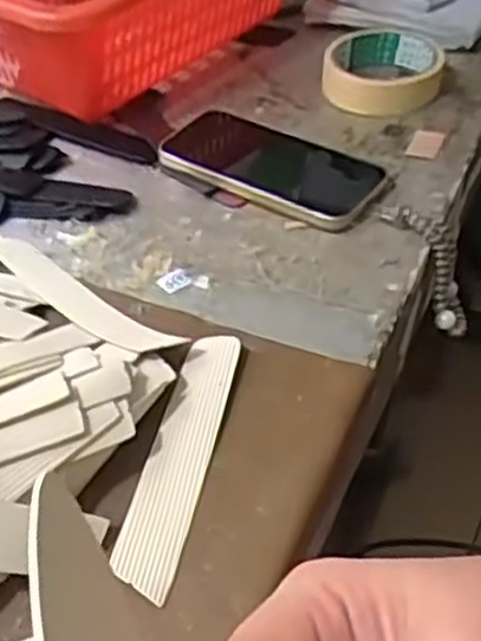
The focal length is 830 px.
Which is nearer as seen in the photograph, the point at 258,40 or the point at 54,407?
the point at 54,407

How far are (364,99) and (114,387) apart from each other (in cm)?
36.9

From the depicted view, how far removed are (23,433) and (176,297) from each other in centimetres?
17.7

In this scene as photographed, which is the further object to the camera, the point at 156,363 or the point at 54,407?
the point at 156,363

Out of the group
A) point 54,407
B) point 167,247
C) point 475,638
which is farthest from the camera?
point 167,247

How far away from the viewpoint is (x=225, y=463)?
441mm

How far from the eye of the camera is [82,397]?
0.419 metres

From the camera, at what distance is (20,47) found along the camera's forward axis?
2.189ft

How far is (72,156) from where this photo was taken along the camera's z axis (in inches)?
25.93

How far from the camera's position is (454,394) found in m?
1.350

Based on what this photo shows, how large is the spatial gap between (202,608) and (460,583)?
0.191m

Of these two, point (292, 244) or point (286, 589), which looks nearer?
point (286, 589)

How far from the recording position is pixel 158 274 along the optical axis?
0.556 metres

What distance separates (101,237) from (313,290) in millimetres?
155

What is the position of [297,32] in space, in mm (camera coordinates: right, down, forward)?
(48, -252, 802)

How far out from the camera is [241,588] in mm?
385

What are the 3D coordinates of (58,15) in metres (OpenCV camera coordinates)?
(-0.125, -0.203, 0.593)

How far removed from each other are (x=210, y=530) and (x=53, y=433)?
0.304 ft

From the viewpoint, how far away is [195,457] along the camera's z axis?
0.438 metres

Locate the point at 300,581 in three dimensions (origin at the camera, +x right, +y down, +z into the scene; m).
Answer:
(0.016, 0.068, 0.213)

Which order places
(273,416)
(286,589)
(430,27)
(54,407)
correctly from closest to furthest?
(286,589), (54,407), (273,416), (430,27)

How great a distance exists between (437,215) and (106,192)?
232 mm

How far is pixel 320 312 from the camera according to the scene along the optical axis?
52.9 cm
